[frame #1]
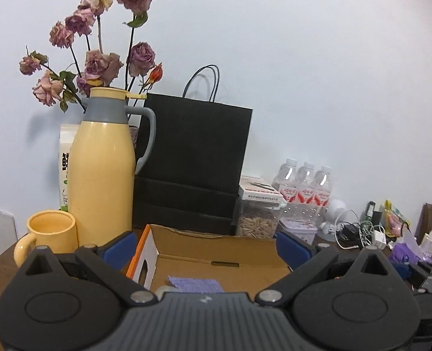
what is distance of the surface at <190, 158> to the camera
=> 50.0 cm
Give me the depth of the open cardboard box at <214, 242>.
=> 41.5 cm
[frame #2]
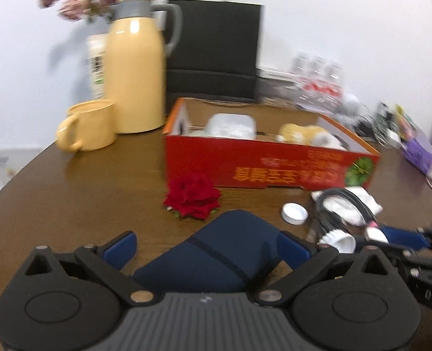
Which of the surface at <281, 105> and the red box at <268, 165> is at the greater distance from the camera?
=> the surface at <281, 105>
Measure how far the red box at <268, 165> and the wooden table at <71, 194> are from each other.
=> 26.2 cm
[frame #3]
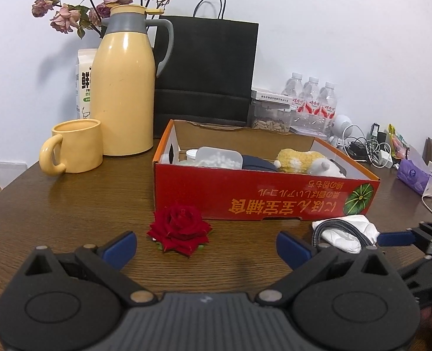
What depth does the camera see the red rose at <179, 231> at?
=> 19.8 cm
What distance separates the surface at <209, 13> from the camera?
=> 51.7 cm
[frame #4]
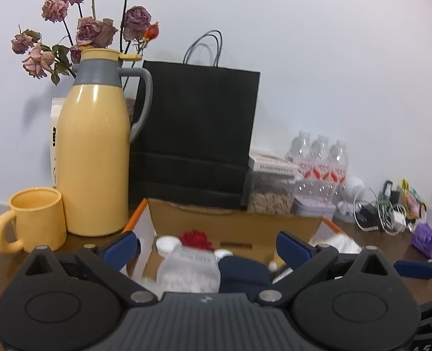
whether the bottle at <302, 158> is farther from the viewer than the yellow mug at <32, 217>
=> yes
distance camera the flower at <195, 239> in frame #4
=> 31.3 cm
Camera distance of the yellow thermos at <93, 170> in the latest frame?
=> 30.1 cm
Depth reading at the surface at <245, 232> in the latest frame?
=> 37.0 cm
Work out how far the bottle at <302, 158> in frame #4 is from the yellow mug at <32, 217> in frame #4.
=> 59.1 cm
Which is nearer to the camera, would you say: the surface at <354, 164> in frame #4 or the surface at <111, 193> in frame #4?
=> the surface at <111, 193> in frame #4
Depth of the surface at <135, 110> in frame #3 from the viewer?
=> 38.8 cm
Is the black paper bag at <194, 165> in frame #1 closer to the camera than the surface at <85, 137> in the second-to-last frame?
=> no
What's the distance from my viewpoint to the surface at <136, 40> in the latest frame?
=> 34.1 cm
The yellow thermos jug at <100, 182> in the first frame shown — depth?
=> 34.1 cm
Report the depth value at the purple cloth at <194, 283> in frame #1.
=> 34.1 cm
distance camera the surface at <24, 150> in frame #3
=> 61.2 cm
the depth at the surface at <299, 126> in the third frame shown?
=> 63.0 cm
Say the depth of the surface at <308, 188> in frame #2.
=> 29.7 cm
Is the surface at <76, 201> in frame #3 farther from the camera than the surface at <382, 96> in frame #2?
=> no
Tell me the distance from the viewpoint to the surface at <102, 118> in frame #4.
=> 29.3 cm
